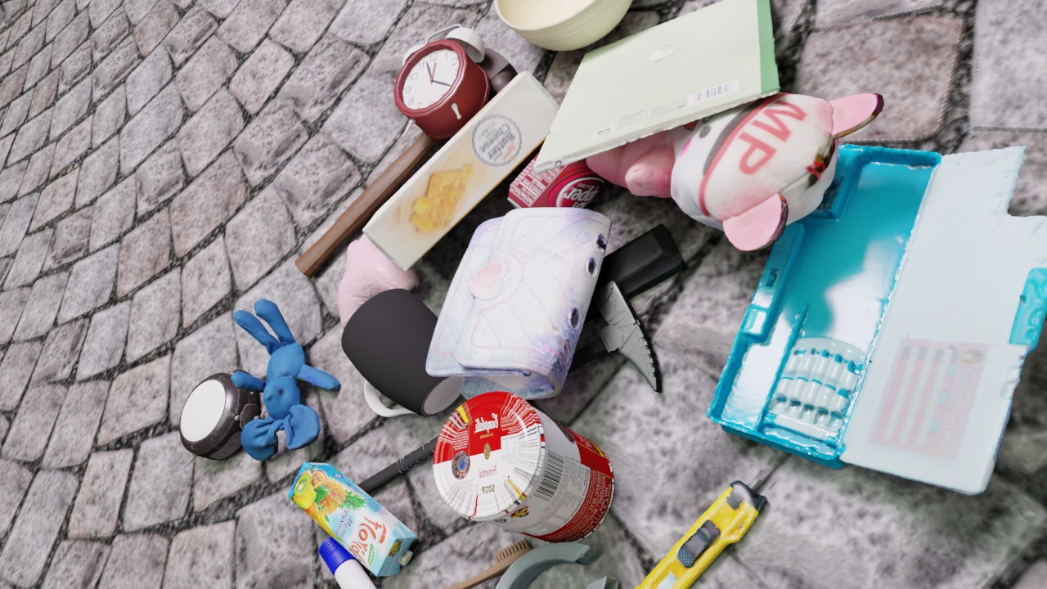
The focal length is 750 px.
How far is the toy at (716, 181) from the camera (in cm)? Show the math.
Endpoints: (615, 183), (881, 95)
Physical size: about 21.0 cm
Size in the image = sqrt((881 - 615)^2 + (183 - 95)^2) = 280 px
Depth = focal length * physical size / size in the image = 750 * 21.0 / 280 = 56.2 cm
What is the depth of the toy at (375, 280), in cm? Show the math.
Endpoints: (339, 315), (415, 274)
Physical size: about 8.7 cm
Size in the image = sqrt((415 - 339)^2 + (315 - 274)^2) = 86 px
Depth = focal length * physical size / size in the image = 750 * 8.7 / 86 = 75.9 cm
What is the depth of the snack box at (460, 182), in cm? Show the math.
Endpoints: (381, 251), (547, 92)
Physical size: about 21.9 cm
Size in the image = sqrt((547 - 381)^2 + (251 - 92)^2) = 230 px
Depth = focal length * physical size / size in the image = 750 * 21.9 / 230 = 71.4 cm
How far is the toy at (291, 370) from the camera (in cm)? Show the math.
Endpoints: (269, 300), (292, 450)
Physical size: about 15.3 cm
Size in the image = sqrt((292 - 269)^2 + (450 - 300)^2) = 152 px
Depth = focal length * physical size / size in the image = 750 * 15.3 / 152 = 75.5 cm
